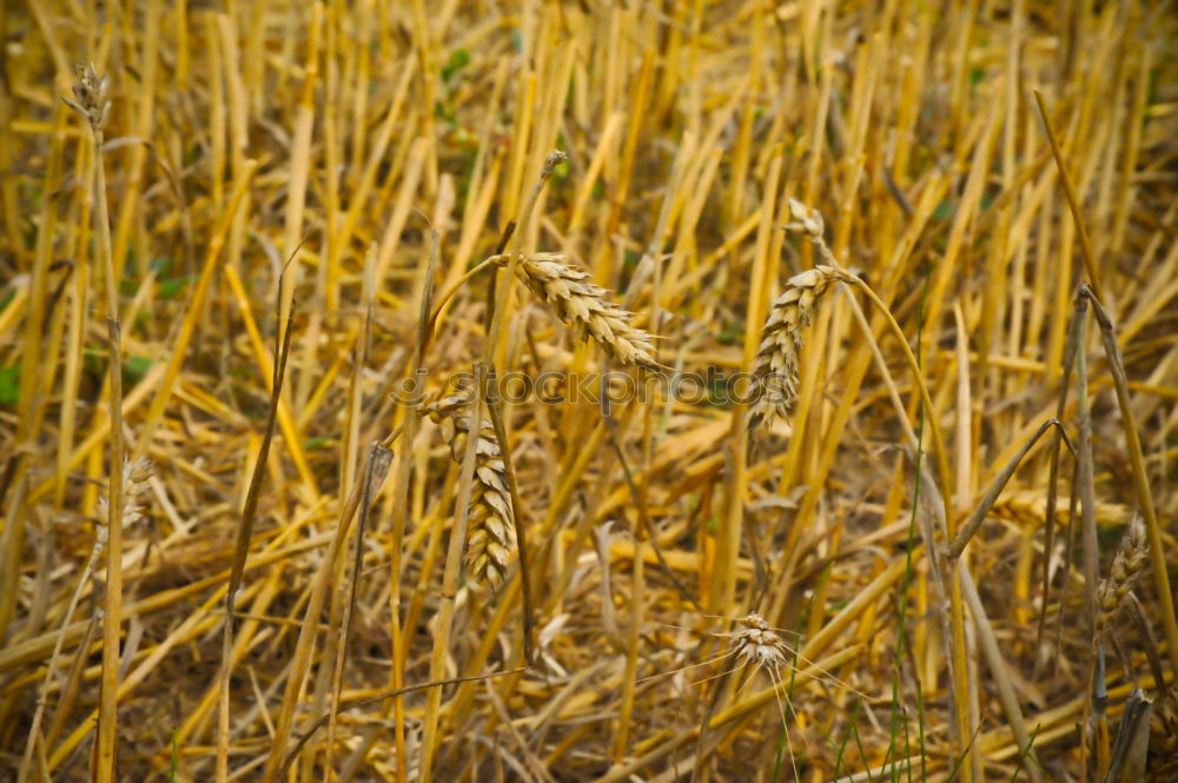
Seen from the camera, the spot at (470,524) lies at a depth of 50.5 cm.
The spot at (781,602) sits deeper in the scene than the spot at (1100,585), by 11.1 cm.
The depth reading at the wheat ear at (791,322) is 50.5 cm.
